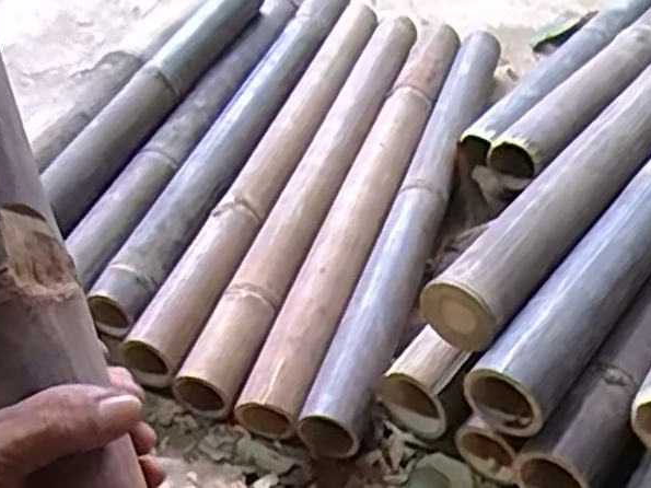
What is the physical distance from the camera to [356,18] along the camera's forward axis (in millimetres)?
1147

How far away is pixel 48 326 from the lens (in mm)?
370

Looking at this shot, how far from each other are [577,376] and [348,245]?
0.889 ft

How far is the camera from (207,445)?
706 millimetres

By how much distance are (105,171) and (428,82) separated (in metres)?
0.401

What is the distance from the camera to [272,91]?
39.95 inches

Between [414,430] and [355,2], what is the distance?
67.6 cm

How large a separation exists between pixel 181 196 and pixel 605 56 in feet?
1.748

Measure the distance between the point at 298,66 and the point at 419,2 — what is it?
326 mm

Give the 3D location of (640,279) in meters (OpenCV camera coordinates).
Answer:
(0.265, 0.030, 0.713)

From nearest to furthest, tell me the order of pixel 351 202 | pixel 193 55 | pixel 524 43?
pixel 351 202 → pixel 193 55 → pixel 524 43

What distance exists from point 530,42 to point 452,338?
27.36 inches

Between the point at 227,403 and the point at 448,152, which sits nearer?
the point at 227,403

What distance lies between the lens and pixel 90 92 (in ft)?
3.098

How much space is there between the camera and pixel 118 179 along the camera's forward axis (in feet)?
2.885

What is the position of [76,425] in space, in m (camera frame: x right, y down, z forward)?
(-0.101, 0.073, 0.349)

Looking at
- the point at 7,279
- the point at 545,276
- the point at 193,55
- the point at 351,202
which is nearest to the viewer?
the point at 7,279

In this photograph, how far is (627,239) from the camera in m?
0.702

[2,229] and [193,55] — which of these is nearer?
[2,229]

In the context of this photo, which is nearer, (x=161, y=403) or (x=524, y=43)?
(x=161, y=403)

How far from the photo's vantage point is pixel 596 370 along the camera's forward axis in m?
0.644

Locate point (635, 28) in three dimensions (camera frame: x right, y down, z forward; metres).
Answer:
(0.389, -0.270, 1.067)

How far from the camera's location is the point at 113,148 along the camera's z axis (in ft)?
2.983
